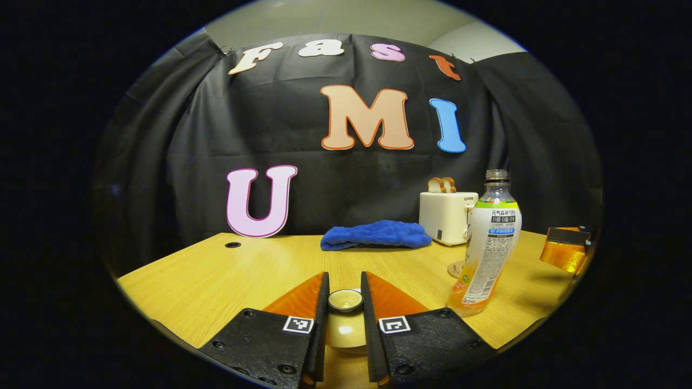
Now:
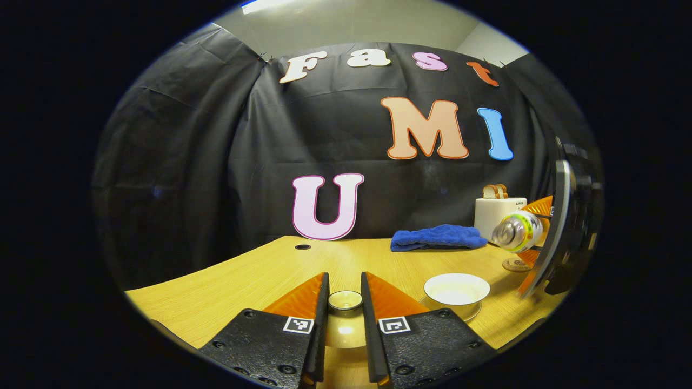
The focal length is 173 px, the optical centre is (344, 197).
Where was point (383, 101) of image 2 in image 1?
[323, 89]
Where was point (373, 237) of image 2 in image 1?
[309, 234]
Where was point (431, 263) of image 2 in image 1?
[360, 265]
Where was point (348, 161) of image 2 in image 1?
[282, 152]
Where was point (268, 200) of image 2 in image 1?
[203, 196]
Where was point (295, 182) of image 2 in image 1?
[229, 176]
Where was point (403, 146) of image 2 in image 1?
[339, 135]
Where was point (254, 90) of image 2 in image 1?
[203, 82]
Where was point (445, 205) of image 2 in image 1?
[386, 198]
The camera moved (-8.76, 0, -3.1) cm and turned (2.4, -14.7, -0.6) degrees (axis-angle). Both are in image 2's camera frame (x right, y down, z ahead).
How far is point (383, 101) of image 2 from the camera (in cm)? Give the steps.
Same point in image 1: (323, 89)
Lens distortion: too large to triangulate
Depth ≈ 62.3 cm
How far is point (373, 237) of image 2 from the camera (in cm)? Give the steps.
Same point in image 1: (309, 234)
Lens distortion: too large to triangulate
Depth ≈ 65.8 cm
